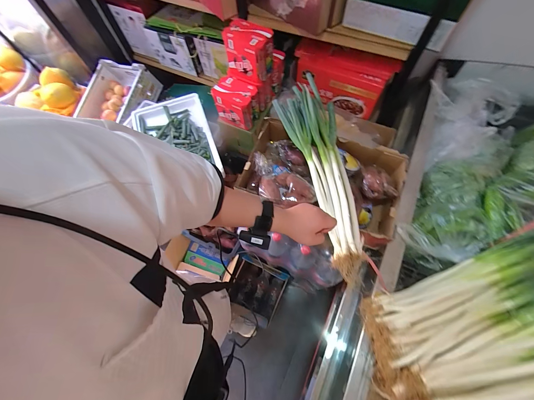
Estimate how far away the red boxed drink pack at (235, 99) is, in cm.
104.1
